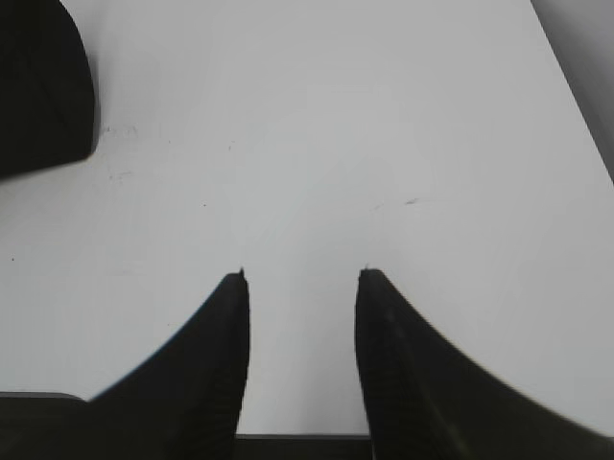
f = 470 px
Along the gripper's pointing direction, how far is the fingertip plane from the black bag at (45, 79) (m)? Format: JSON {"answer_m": 0.278}
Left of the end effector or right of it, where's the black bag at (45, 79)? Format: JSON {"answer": "left"}
